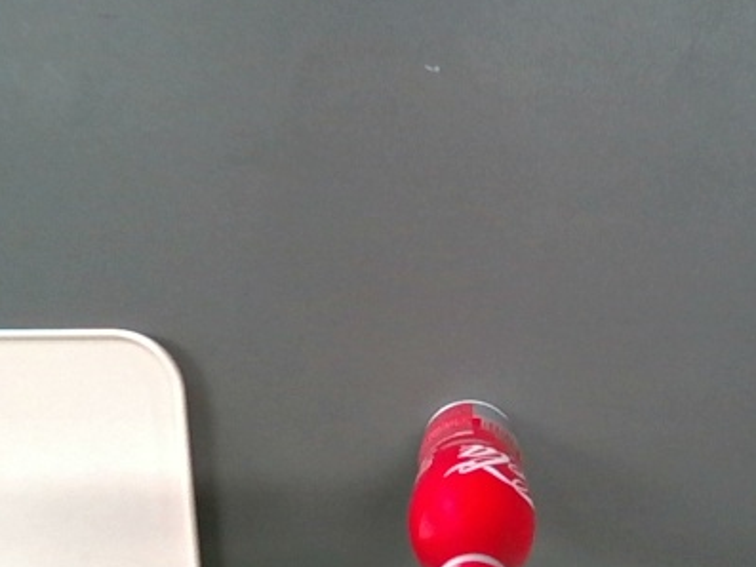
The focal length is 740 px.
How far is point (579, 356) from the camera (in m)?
0.39
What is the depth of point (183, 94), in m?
0.36
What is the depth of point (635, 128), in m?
0.37
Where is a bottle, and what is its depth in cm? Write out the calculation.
Location: (469, 510)
Opposite edges: (410, 530), (534, 530)
Size in pixels = 534 - 410 = 124 px
Actual size ≈ 4.7 cm
Depth = focal length · actual size / size in pixels = 740 · 4.7 / 124 = 28.0 cm
